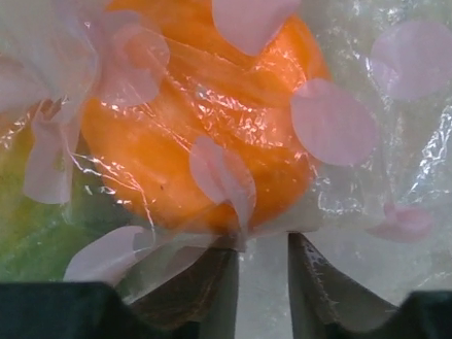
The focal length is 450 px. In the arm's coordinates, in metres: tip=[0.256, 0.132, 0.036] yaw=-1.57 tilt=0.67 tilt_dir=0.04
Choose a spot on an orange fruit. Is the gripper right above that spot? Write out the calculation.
Orange fruit: pixel (227, 90)
Where the gripper would land: (265, 214)
Offset right in the picture ≈ -0.008 m
Offset up in the picture ≈ 0.047 m
Picture right, in the arm's axes = (cos(yaw), sin(yaw)) = (cos(-1.57), sin(-1.57)) = (0.001, -1.000)
Picture up, in the arm's axes = (-sin(yaw), cos(yaw)) = (1.000, 0.001)
Move = offset right × picture right + offset up × picture up = -0.008 × (0.001, -1.000) + 0.047 × (1.000, 0.001) = (0.047, 0.008) m
Goal = tip + move = (0.256, 0.132) + (0.047, 0.008) = (0.303, 0.140) m
Length of the move = √(0.047² + 0.008²) = 0.048 m
Lined up (within 0.02 m)? 0.048 ≥ 0.02, so no
